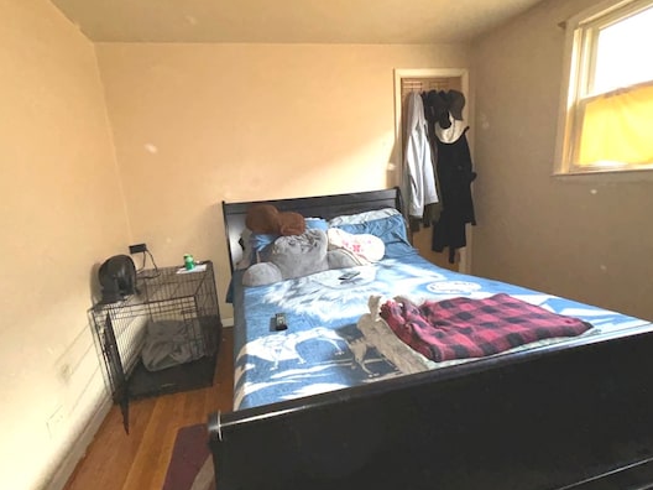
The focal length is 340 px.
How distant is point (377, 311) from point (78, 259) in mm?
1701

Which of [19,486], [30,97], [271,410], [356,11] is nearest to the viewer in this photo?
[271,410]

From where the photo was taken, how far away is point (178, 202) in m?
2.72

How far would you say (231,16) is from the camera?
87.8 inches

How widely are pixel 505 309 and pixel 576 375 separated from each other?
0.38m

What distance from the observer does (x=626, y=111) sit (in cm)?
206

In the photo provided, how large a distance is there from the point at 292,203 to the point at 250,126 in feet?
2.32

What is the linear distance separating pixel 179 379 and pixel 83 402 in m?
0.55

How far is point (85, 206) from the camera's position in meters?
2.00

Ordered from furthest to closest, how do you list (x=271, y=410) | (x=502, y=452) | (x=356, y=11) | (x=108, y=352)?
(x=356, y=11) → (x=108, y=352) → (x=502, y=452) → (x=271, y=410)

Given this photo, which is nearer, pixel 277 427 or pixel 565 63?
pixel 277 427

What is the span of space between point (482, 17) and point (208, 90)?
83.9 inches

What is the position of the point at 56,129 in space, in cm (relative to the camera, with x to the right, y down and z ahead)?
(-148, -63, 179)

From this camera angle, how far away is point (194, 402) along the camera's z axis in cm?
195

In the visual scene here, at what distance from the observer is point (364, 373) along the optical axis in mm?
1096

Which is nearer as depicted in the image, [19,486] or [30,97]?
[19,486]

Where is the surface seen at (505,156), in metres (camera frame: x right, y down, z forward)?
(1.47, -0.73, 2.89)

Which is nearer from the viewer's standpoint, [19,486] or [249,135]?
[19,486]

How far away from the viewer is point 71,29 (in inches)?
83.0

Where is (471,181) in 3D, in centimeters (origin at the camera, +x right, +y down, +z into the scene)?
(131, -57, 315)

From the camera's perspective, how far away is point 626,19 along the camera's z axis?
2071 millimetres

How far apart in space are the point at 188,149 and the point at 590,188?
286 cm

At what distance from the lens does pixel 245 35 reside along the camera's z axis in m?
2.52
